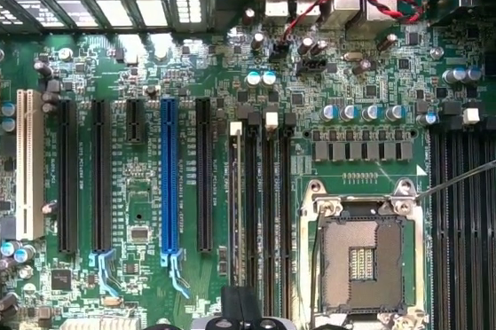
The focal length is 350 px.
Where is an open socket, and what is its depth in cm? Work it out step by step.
Position in the image: (364, 260)
Endpoints: (298, 249), (423, 257)
Span in the image = sqrt((423 - 298)^2 + (257 - 249)^2) = 125 px
Real span ≈ 7.8 cm
Distance from the camera = focal length * real span / span in the image = 350 * 7.8 / 125 = 21.8 cm
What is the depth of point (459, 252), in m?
0.21
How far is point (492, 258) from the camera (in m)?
0.21
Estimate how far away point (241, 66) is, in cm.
21.5
